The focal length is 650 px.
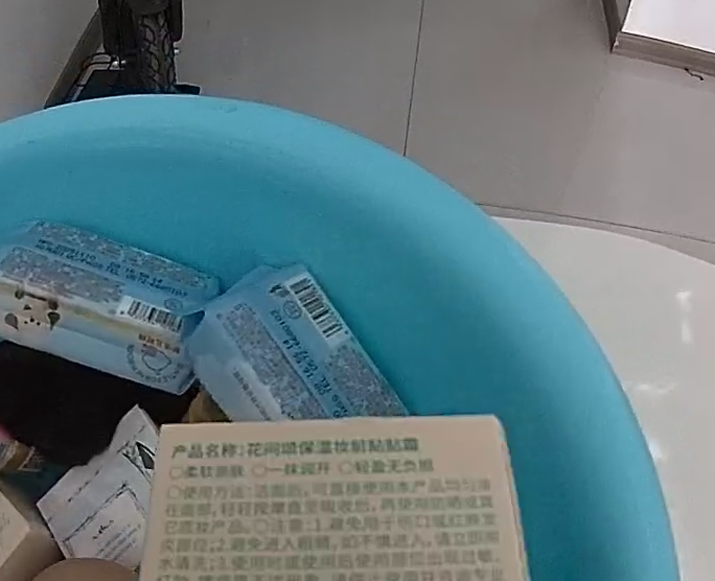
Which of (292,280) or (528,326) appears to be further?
(292,280)

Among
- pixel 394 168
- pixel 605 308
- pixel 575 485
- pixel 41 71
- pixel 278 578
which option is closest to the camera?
pixel 278 578

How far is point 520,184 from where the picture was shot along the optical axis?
1159 mm

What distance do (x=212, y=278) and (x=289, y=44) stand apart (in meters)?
1.28

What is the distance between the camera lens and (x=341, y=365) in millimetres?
180

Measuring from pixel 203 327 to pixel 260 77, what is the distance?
4.072ft

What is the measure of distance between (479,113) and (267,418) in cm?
117.3

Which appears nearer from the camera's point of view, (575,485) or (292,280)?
(575,485)

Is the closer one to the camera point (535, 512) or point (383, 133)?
point (535, 512)

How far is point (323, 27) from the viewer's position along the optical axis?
1.37 metres

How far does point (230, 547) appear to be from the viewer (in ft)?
0.28

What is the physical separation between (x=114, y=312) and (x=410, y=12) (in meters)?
1.39

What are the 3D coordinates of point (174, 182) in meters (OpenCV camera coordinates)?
(-0.055, -0.034, 0.188)

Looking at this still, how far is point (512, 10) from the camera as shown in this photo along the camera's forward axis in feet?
4.54

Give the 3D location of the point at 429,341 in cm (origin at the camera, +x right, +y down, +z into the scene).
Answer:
(1.9, 1.3, 17.1)

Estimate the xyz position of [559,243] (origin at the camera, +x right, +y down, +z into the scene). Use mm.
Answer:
(94, -23, 290)

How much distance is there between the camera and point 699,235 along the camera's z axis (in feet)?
3.62

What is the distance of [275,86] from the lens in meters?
1.30

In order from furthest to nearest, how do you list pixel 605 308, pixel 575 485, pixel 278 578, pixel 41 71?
1. pixel 41 71
2. pixel 605 308
3. pixel 575 485
4. pixel 278 578

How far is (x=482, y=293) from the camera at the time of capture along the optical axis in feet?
0.51

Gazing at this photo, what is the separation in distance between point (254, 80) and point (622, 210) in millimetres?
781

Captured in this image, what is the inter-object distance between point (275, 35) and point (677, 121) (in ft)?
2.93

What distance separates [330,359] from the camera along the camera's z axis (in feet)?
0.59
